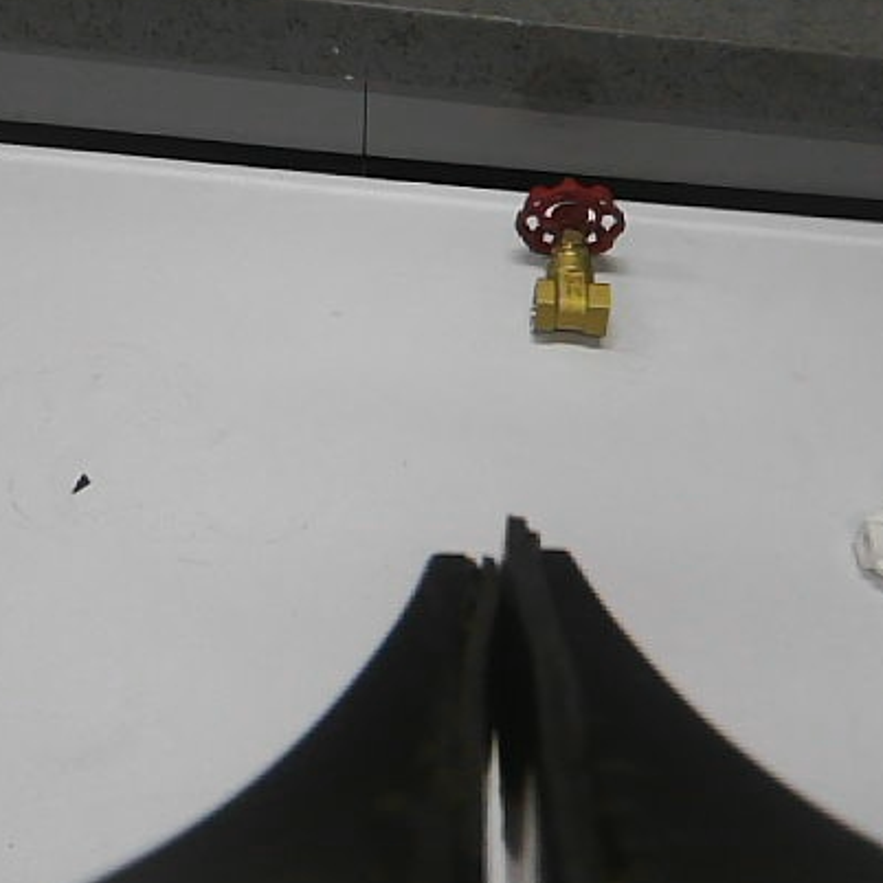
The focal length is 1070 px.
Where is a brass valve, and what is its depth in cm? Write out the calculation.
Location: (569, 220)
Edges: (560, 331), (576, 182)
Apparent size = √((576 − 560)² + (331 − 182)²) = 150 px
Real size ≈ 7.1 cm
Distance from the camera = focal length × real size / apparent size = 1070 × 7.1 / 150 = 50.6 cm
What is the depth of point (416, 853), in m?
0.065
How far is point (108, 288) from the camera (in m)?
0.491
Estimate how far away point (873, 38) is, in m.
0.532
